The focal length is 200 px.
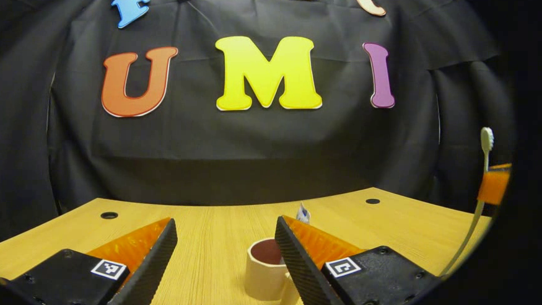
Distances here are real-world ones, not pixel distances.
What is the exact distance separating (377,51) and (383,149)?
1.526 feet

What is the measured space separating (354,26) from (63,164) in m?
1.34

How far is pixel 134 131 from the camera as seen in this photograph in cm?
48.7

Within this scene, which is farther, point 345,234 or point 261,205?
point 261,205

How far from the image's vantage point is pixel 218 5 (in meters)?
0.55

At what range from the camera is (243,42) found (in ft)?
1.85

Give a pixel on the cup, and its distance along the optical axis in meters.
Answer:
(266, 276), 0.191 meters

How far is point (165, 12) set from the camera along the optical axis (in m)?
0.50

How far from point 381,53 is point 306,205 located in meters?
0.77

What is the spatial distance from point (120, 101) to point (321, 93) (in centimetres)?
66.3

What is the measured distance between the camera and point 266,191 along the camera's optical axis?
23.21 inches

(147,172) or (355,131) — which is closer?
(147,172)

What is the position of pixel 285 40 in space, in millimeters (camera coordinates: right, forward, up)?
(72, 595, 440)

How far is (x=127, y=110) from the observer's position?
48.2 cm

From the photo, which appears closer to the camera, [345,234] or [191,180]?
[345,234]

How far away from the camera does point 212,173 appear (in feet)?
1.79

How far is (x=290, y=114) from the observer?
59.6cm

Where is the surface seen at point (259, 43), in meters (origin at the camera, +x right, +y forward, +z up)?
(-0.021, 0.575, 0.414)
